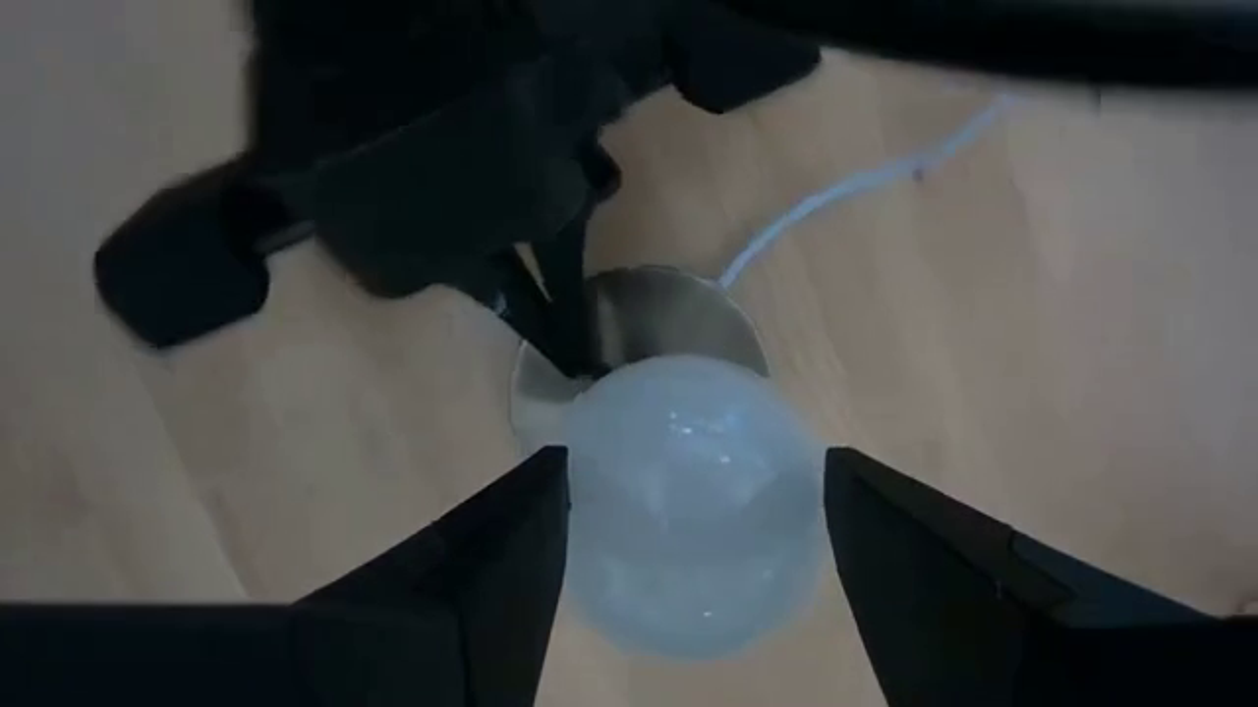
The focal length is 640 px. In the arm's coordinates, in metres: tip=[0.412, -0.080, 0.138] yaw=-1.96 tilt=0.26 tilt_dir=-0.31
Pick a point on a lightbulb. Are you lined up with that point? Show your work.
Lightbulb: pixel (696, 452)
Spot straight below the gripper: (694, 452)
Gap right in the picture ~ 0.001 m
Gap up in the picture ~ 0.000 m
Picture right, in the arm's axes = (cos(yaw), sin(yaw)) = (cos(-1.96), sin(-1.96)) = (-0.379, -0.925)
Picture up, in the arm's axes = (-sin(yaw), cos(yaw)) = (0.925, -0.379)
Move = gap right * picture right + gap up * picture up = 0.001 * (-0.379, -0.925) + 0.000 * (0.925, -0.379) = (0.000, -0.001) m
New position = tip + move = (0.412, -0.080) + (0.000, -0.001) = (0.412, -0.081) m
Length of the move = sqrt(0.000**2 + (-0.001)**2) = 0.001 m
Lined up (within 0.02 m)? 0.001 < 0.02, so yes
